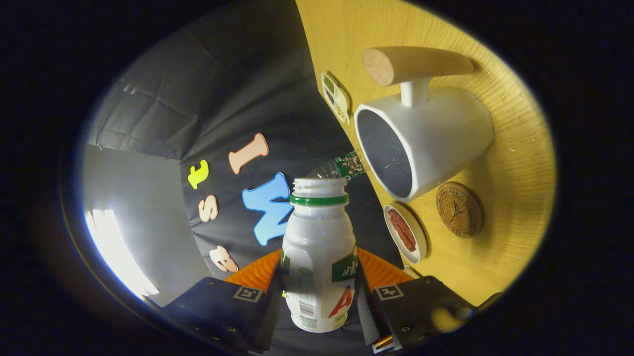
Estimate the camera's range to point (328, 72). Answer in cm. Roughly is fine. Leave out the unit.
39
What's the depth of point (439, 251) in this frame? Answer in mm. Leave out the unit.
247
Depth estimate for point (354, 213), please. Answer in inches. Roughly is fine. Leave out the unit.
27
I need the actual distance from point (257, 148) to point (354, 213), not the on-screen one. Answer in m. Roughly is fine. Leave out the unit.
0.61
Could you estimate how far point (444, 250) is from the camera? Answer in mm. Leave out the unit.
223
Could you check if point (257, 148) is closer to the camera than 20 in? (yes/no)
No
